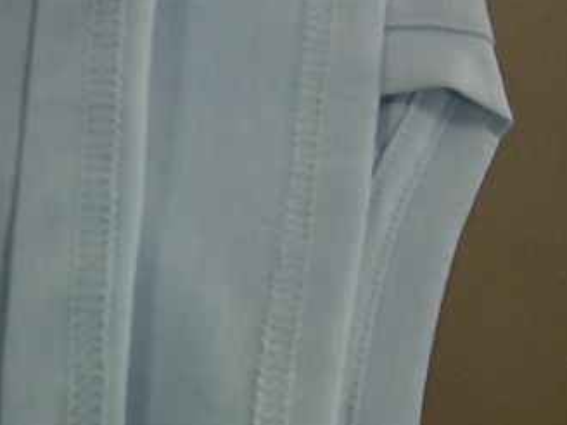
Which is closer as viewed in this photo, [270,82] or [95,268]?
[95,268]

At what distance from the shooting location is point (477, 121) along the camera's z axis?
20.0 centimetres

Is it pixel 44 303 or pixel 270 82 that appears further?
pixel 270 82

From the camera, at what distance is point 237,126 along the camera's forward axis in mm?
178

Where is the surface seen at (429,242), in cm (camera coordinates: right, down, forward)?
(3.3, 0.7, 18.7)

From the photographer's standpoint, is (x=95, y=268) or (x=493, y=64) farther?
(x=493, y=64)

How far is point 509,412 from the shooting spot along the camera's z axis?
183mm

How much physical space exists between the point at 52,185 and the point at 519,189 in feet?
0.361

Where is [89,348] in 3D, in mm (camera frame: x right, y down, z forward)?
(-39, 27, 155)

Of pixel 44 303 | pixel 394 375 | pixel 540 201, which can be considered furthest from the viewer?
pixel 540 201

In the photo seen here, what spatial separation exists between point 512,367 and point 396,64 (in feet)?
0.246

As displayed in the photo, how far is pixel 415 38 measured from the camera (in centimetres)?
19.9

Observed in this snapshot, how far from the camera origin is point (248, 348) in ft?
0.544

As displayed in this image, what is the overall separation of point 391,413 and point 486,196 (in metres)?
0.057

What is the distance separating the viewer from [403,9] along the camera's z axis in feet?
0.658

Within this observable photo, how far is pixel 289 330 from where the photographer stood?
0.170 meters

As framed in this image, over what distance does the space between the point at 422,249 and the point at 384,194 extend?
0.015m

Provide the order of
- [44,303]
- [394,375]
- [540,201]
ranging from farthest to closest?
[540,201], [394,375], [44,303]

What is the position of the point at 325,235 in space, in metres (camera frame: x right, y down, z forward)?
(0.009, 0.005, 0.178)

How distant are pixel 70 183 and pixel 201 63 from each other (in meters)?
0.041

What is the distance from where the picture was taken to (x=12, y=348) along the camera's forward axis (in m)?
0.150

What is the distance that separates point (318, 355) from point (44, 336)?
2.27 inches

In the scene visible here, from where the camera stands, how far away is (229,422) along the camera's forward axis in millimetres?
160
